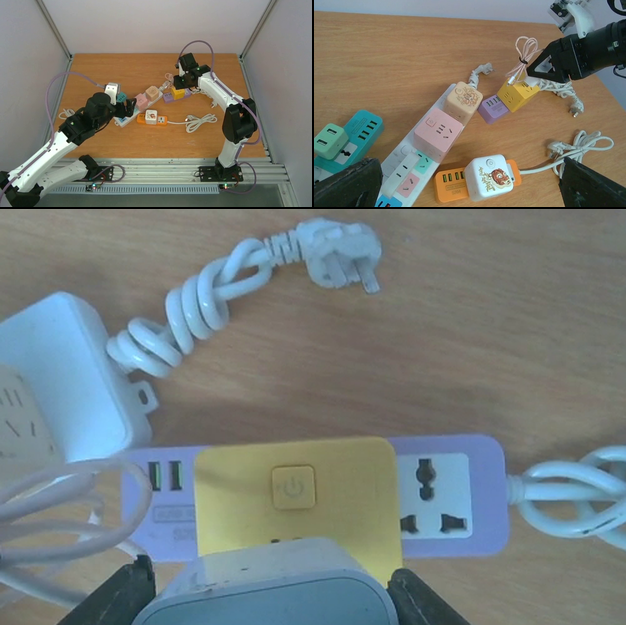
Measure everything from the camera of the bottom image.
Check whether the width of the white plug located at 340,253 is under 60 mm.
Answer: Yep.
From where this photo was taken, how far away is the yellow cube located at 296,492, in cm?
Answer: 13.9 cm.
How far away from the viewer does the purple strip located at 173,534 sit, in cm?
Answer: 20.5 cm.
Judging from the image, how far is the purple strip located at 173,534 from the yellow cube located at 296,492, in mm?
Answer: 85 mm.
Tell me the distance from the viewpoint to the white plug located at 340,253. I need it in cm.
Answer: 21.1 cm.
